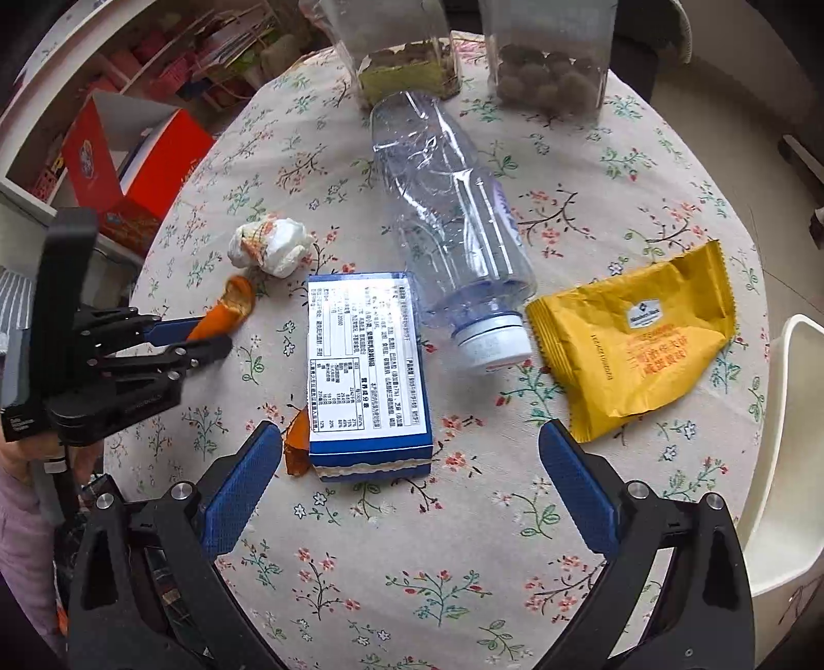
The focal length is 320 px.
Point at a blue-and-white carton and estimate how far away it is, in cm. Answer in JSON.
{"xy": [366, 371], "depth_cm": 14.7}
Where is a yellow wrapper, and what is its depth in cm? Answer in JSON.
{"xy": [639, 346], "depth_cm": 13.4}
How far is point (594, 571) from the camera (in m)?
0.116
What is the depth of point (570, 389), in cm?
14.1
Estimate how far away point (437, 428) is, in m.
0.159
